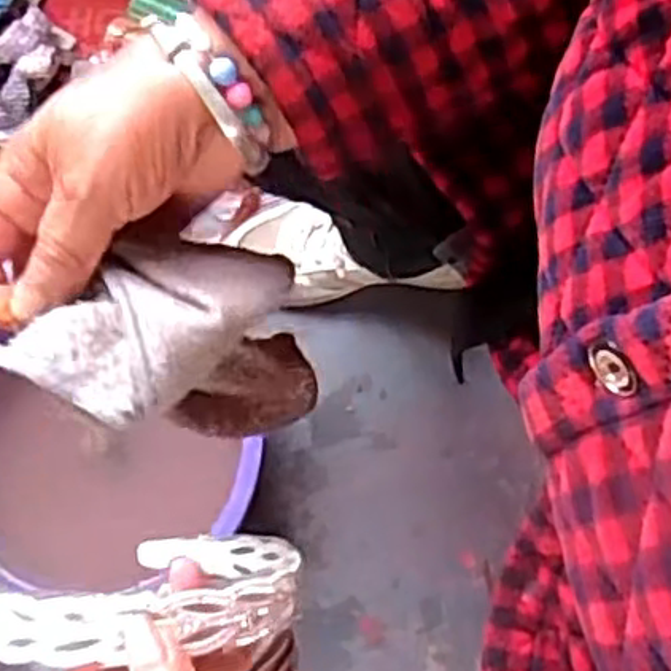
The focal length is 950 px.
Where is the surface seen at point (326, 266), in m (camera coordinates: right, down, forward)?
(-0.005, -0.062, 0.831)

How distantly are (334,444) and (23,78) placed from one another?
469 millimetres

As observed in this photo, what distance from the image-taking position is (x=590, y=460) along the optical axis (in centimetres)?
25.5

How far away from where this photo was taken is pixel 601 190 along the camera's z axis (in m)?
0.26

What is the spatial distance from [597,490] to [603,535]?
0.01 meters

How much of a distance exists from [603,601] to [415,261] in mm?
543

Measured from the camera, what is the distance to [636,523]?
24.0 cm

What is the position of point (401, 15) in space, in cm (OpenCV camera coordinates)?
(2.4, -11.4, 32.8)

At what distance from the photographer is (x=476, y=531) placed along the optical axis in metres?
0.83

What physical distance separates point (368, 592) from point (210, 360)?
1.735 feet

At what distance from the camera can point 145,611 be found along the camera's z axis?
35.1 centimetres

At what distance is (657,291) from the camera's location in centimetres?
23.1

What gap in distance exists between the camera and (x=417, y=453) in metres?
0.85

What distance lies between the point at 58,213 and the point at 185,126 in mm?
53

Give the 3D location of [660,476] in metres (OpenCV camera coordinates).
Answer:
(0.080, 0.034, 0.227)

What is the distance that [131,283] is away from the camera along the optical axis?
1.152 feet

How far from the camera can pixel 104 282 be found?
354 millimetres

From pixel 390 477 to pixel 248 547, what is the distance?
1.266 ft
